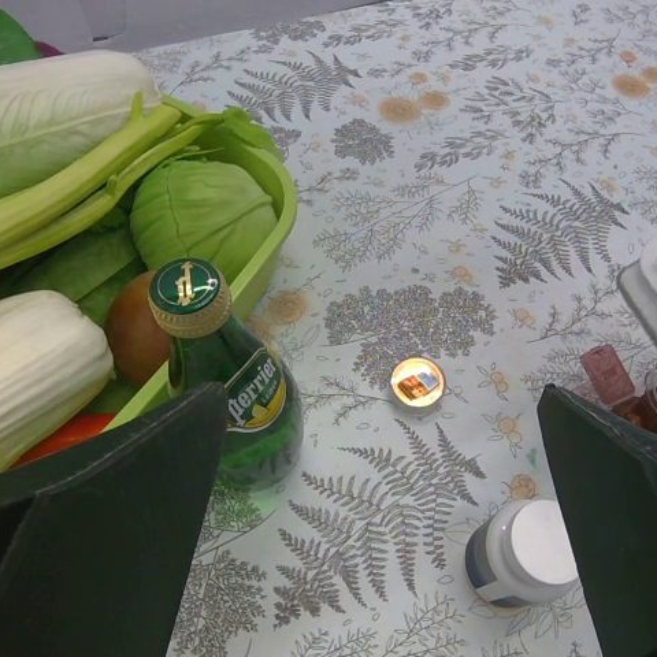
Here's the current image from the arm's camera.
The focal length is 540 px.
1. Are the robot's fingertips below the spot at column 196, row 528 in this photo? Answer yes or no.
No.
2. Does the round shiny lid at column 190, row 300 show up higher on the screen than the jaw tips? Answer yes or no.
Yes.
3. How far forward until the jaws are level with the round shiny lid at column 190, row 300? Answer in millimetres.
Approx. 48 millimetres.
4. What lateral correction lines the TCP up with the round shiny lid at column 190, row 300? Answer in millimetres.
69 millimetres to the left.
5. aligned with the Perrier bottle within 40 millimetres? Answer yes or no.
No.
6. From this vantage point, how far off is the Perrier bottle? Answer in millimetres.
Approx. 215 millimetres.
